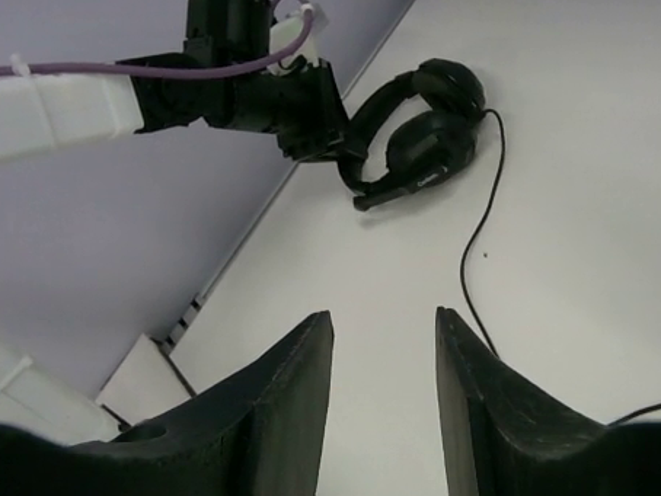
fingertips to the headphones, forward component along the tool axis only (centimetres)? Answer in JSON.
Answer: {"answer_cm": 33.5}
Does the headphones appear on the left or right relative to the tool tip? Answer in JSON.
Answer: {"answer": "right"}
